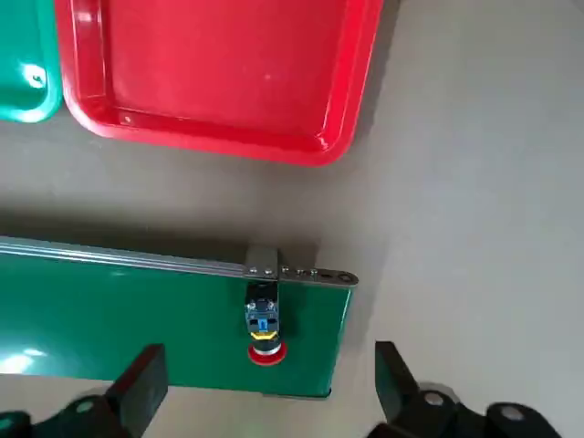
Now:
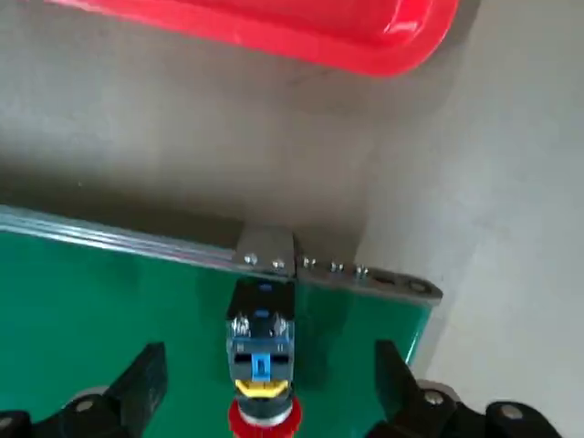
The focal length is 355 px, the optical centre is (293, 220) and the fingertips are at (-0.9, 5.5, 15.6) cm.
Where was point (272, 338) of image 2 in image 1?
[267, 311]
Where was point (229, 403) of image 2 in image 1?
[247, 346]
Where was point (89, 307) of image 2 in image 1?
[163, 301]
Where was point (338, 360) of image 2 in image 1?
[303, 320]
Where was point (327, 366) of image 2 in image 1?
[297, 324]
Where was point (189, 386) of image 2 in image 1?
[224, 339]
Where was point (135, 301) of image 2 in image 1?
[189, 296]
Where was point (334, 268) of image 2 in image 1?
[299, 272]
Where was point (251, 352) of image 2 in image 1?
[257, 318]
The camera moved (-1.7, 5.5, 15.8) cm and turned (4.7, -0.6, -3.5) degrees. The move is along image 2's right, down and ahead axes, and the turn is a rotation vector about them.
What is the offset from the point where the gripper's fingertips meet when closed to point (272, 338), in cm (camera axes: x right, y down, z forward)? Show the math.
In image 1: (267, 311)
Lens distortion: small
Without the rotation = (267, 311) rotated by (-4.7, 0.6, 3.5) degrees = (264, 341)
Shift in x = 264 - 272 = -8 px, too small to triangulate
Depth by eye ≈ 15.4 cm
Right of the camera = (x - centre x) · depth / focal length = (272 - 293) · 15.4 / 355 = -0.9 cm
Down from the camera = (y - centre y) · depth / focal length = (338 - 220) · 15.4 / 355 = 5.1 cm
From the fingertips = (right, down, depth) - fingertips = (-0.9, 5.1, 15.4) - (-0.9, 5.5, 15.6) = (0.0, -0.4, -0.2) cm
Would the fingertips close on that exact spot? yes
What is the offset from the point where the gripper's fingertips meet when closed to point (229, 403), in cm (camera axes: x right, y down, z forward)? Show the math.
In image 1: (247, 346)
Lens distortion: small
Without the rotation = (247, 346) rotated by (-4.7, 0.6, 3.5) degrees = (241, 377)
Shift in y = 377 - 403 = -26 px
Pixels from centre = 377 - 220 = 157 px
Depth = (focal length · move down - pixels from centre · move ahead) / shift = (355 · 5.5 - 157 · 15.8) / (-26) = (1952.5 - 2480.6) / (-26) = -528.1 / (-26) = 20.3 cm
Right of the camera = (x - centre x) · depth / focal length = (229 - 293) · 20.3 / 355 = -3.7 cm
Down from the camera = (y - centre y) · depth / focal length = (403 - 220) · 20.3 / 355 = 10.5 cm
From the fingertips = (right, down, depth) - fingertips = (-3.7, 10.5, 20.3) - (-0.9, 5.5, 15.6) = (-2.8, 5.0, 4.7) cm
Would the fingertips close on that exact spot? no
